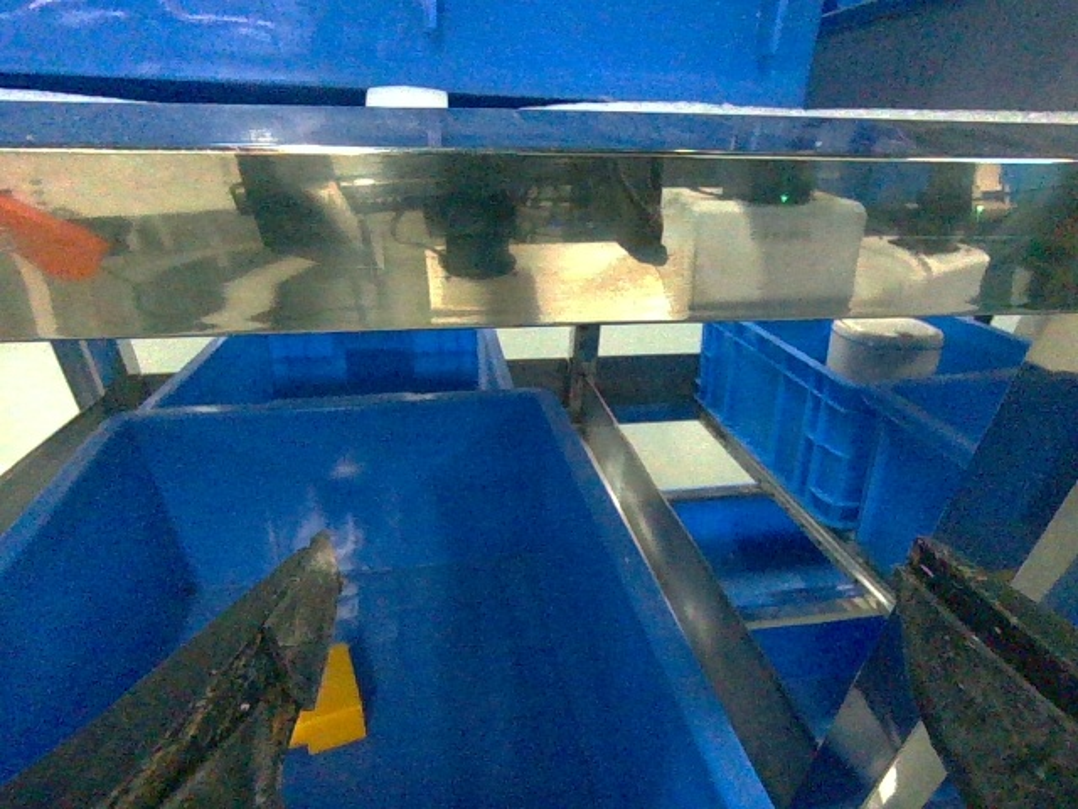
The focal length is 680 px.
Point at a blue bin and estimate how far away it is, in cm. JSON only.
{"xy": [425, 369], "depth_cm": 100.3}
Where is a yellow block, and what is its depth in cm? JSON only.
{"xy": [334, 723], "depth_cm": 44.7}
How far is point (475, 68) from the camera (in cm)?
20.0
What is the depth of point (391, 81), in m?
0.198
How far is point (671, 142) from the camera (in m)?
0.168
